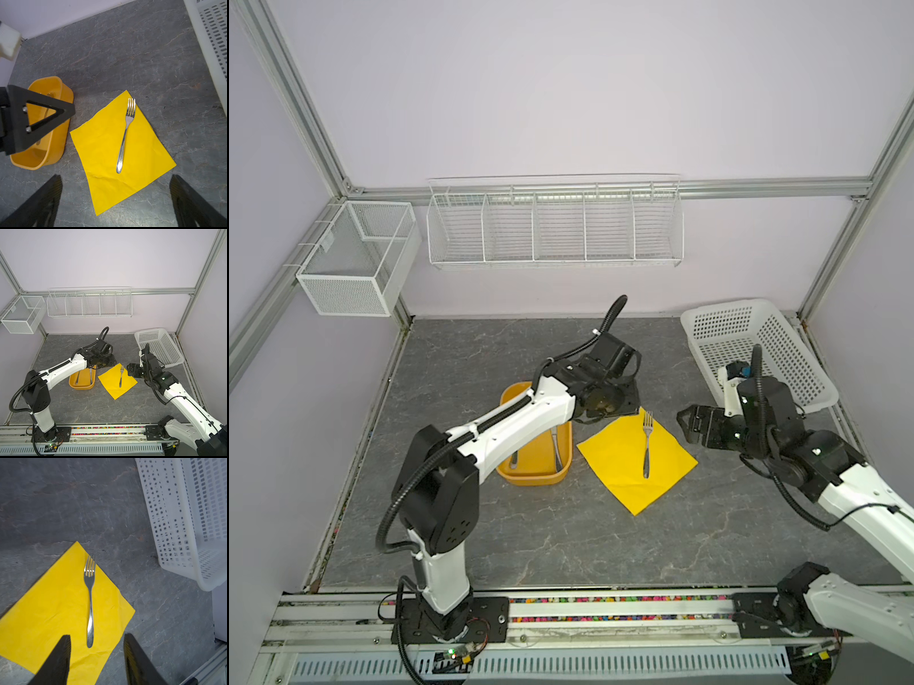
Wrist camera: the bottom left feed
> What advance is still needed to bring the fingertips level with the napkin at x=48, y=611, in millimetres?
102
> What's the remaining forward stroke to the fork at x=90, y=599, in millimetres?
133
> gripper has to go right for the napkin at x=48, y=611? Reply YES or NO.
NO
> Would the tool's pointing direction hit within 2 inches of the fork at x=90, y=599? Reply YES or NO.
NO
